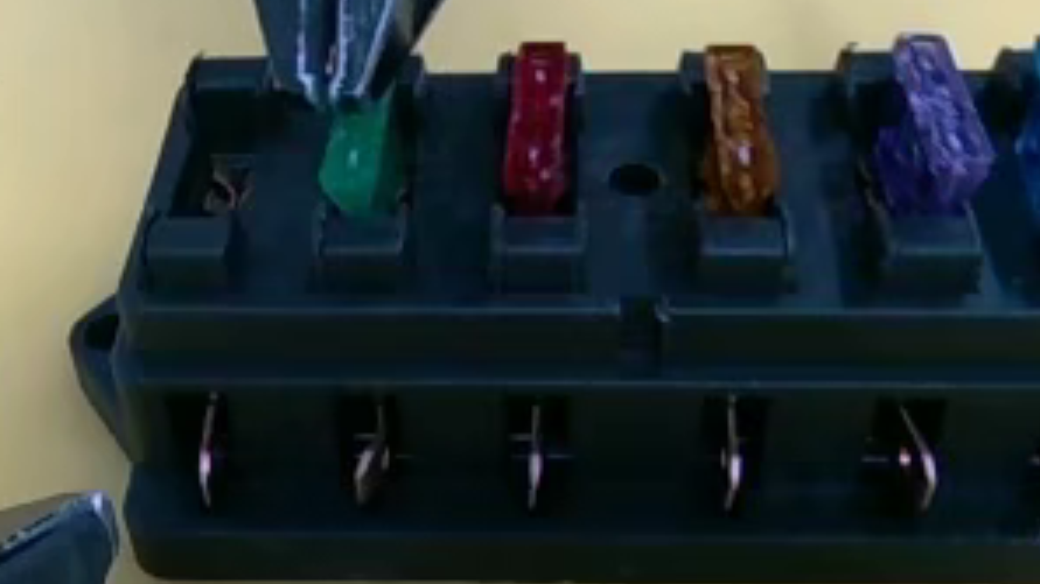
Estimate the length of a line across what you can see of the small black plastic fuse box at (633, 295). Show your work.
Physical size: about 5.0 cm
Edge pixels: (633, 75), (633, 582)
Apparent size = 582 - 75 = 507 px
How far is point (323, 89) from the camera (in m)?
0.119
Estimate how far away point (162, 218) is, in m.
0.122
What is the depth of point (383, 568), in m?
0.131
